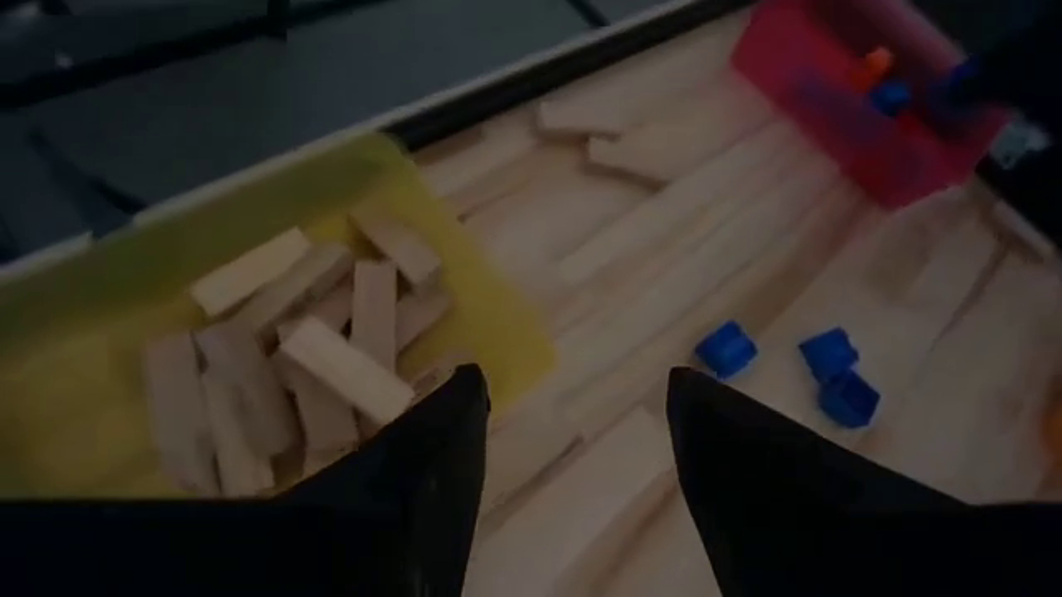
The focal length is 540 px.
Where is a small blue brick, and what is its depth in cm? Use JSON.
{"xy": [724, 350], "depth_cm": 39.3}
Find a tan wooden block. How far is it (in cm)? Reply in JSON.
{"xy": [183, 438], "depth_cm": 27.3}
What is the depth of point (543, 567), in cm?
31.8
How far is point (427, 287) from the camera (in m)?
0.35
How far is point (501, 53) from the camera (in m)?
1.67
